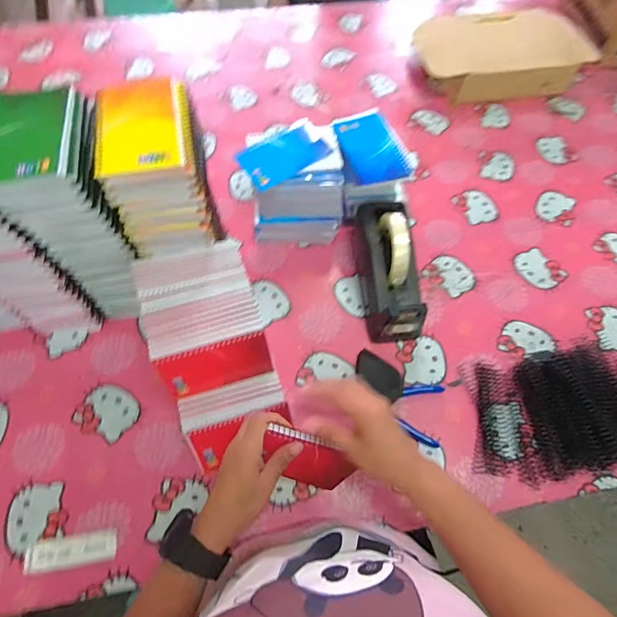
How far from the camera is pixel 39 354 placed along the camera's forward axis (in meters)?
0.571

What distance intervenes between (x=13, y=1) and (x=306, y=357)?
2.666 m

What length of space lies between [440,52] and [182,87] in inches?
27.88

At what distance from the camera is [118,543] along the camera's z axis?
0.468 m

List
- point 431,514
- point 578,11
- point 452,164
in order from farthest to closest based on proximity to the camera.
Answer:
point 578,11, point 452,164, point 431,514

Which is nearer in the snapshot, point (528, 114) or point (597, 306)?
point (597, 306)

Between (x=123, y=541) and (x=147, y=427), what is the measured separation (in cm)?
13.6

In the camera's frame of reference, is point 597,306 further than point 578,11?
No

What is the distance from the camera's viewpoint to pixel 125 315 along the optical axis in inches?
23.26

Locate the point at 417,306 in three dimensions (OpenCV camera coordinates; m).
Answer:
(0.149, -0.003, 0.512)

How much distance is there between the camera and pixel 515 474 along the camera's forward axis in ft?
1.665

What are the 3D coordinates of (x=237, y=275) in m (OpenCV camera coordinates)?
(-0.089, -0.041, 0.473)

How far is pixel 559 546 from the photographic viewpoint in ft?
3.886

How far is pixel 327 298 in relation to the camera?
0.623m

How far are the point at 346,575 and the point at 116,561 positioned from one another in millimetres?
333

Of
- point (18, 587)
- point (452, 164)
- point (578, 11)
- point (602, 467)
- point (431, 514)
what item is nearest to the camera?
point (431, 514)

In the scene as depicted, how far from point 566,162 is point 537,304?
0.355m

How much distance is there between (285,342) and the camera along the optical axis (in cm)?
58.4

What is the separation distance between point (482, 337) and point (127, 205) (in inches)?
20.85

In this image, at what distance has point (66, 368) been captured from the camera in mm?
565

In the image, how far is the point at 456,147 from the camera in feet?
2.561

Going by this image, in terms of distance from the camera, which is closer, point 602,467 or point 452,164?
point 602,467

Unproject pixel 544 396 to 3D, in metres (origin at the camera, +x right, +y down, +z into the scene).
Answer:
(0.333, 0.125, 0.531)
